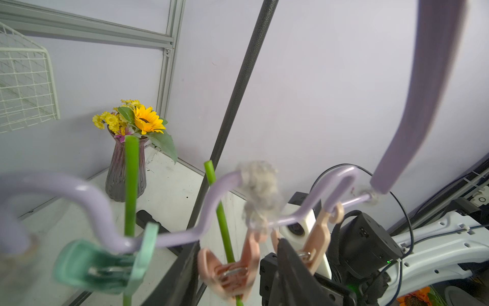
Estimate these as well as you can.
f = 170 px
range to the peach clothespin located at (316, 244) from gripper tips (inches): 2.5
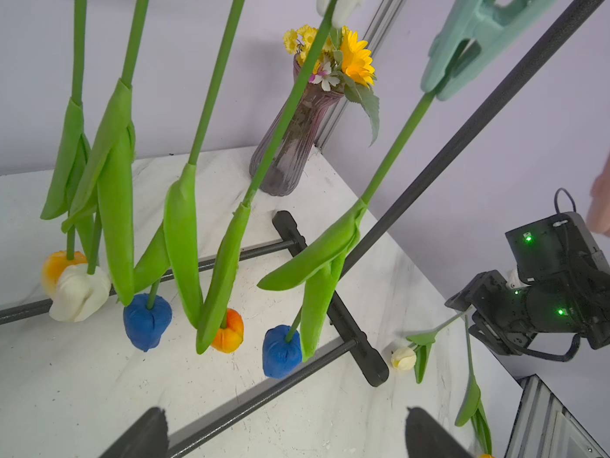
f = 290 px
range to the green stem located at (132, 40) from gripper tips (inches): 6.8
